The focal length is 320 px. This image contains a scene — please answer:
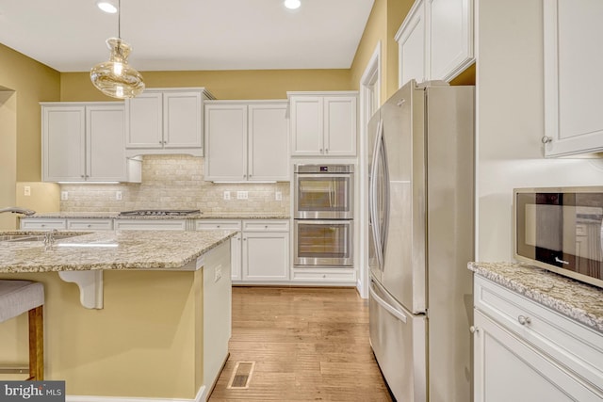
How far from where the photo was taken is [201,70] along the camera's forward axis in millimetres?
4543

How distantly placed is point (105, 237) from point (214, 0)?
7.62 ft

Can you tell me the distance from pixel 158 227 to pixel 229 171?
1.11m

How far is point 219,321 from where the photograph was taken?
208 cm

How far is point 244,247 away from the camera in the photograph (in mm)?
3984

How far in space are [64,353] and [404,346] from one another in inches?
70.3

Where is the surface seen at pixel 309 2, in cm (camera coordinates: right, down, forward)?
(7, -186, 296)

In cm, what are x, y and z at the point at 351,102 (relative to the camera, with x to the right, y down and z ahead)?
(62, -122, 392)

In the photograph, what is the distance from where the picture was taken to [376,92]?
3508mm

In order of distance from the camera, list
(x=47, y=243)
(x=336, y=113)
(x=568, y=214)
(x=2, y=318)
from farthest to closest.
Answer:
(x=336, y=113) > (x=47, y=243) > (x=2, y=318) > (x=568, y=214)

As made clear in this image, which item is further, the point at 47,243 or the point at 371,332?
the point at 371,332

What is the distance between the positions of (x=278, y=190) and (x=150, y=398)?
10.2 ft

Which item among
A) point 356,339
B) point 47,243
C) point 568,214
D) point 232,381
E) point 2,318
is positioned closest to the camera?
point 568,214

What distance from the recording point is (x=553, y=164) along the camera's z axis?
143 cm

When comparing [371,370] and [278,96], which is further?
[278,96]

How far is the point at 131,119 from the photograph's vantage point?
13.5ft

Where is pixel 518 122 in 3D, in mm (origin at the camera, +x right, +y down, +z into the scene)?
(975, -351, 1421)

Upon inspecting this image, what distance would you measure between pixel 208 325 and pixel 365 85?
2.99 m

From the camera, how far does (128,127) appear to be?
4.12 metres

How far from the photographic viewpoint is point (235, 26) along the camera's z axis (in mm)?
3395

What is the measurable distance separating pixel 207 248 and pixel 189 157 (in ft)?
10.2

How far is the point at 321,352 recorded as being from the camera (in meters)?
2.39

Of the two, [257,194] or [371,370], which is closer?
[371,370]
